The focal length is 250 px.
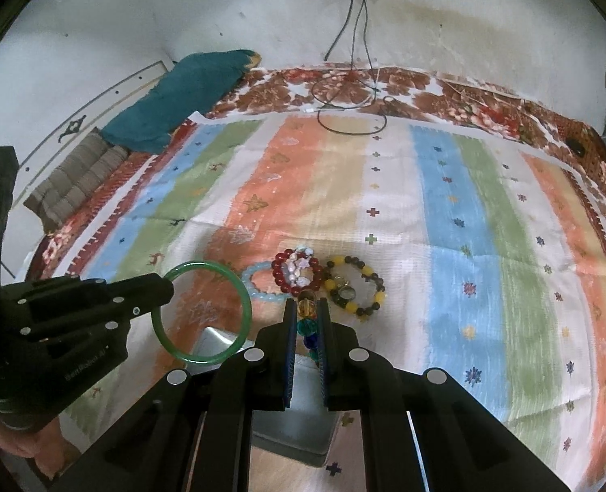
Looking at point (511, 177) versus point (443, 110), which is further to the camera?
point (443, 110)

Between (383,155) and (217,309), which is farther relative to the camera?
(383,155)

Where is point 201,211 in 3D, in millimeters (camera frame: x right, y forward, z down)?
(-177, 409, -61)

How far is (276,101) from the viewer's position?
684 millimetres

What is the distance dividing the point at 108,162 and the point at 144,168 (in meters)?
0.192

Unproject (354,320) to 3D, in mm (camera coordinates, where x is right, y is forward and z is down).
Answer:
(57, 268, 84)

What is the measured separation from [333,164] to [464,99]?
0.576 meters

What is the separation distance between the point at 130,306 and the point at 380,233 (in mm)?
309

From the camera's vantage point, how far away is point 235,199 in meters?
0.417

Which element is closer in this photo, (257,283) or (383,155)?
(257,283)

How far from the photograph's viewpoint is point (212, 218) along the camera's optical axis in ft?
1.292

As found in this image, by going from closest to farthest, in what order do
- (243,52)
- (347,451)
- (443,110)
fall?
(347,451) → (443,110) → (243,52)

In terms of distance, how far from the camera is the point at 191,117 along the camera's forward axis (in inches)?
25.71

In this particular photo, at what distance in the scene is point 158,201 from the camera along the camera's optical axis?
1.496 ft

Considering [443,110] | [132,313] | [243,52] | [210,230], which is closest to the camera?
[132,313]

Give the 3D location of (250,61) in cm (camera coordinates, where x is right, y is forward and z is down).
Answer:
(-22.3, 80.3, -75.5)

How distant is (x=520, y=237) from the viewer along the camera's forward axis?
299mm

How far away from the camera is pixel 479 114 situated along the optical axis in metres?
0.549

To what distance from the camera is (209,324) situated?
0.901 feet

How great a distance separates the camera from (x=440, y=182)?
15.47 inches

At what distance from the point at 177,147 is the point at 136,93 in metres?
0.549

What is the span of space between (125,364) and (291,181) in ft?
1.296

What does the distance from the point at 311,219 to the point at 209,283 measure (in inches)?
6.82
